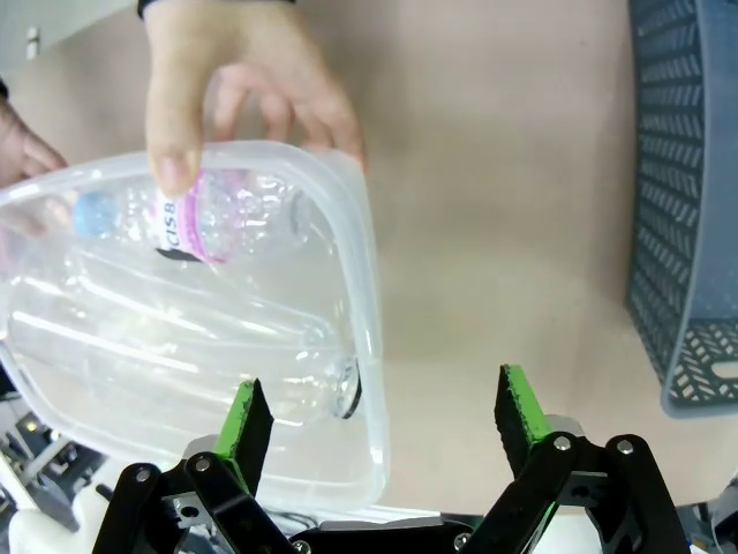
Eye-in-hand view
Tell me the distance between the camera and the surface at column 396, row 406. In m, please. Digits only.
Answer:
0.41
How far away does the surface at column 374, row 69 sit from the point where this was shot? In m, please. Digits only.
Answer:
0.29
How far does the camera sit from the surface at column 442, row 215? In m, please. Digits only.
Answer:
0.32
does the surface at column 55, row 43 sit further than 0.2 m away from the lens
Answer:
Yes
